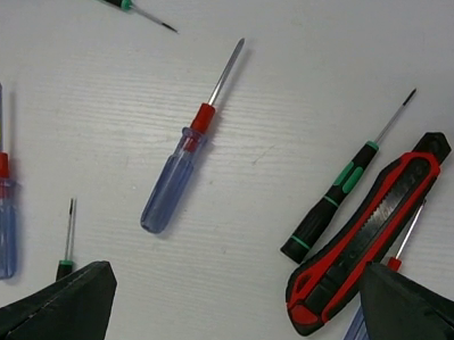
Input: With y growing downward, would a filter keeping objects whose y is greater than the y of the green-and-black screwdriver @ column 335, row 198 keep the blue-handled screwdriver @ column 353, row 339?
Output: yes
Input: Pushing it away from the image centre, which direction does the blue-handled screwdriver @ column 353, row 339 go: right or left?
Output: right
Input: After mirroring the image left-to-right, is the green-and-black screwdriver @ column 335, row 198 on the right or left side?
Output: left
